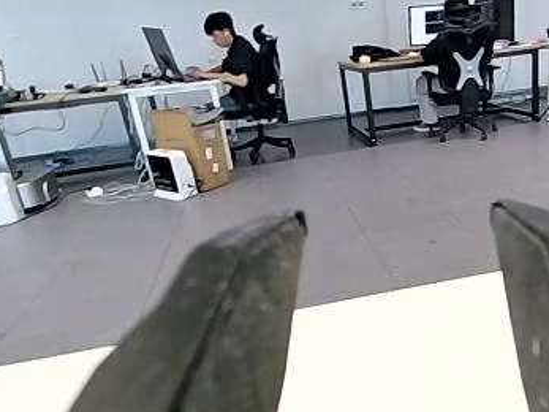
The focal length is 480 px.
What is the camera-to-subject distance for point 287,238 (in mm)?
89

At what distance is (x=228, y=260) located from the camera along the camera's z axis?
73 mm

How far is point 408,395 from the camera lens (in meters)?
0.32

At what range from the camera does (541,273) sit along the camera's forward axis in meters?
0.06

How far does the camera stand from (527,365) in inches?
2.81

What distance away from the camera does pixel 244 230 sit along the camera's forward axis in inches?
3.23

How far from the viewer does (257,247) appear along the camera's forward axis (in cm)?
7.7

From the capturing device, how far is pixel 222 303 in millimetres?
66
